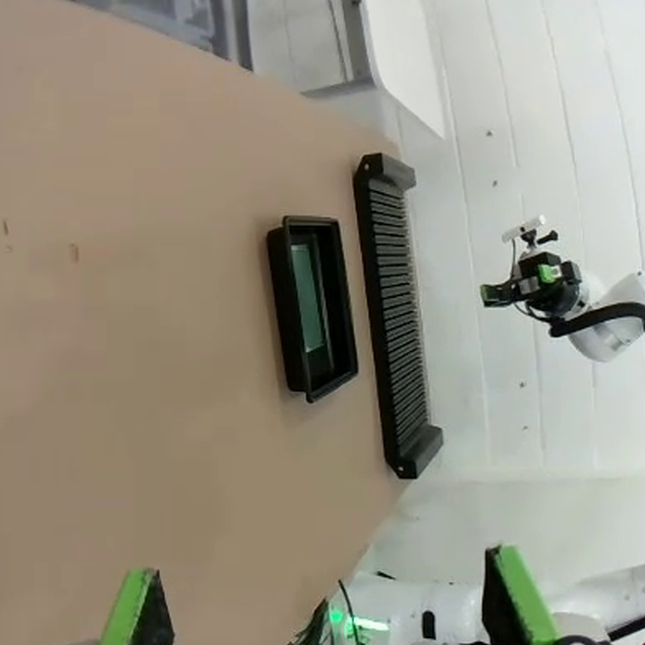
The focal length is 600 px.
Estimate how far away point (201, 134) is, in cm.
47.5
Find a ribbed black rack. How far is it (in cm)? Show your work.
Position in the image: (382, 176)
Edges: (381, 155), (415, 478)
Span in pixels = √((415 - 381)² + (478 - 155)²) = 325 px
Actual span ≈ 46.6 cm
Depth = focal length × actual span / span in pixels = 600 × 46.6 / 325 = 86.0 cm
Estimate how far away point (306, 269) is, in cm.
64.7
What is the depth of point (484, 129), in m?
1.81
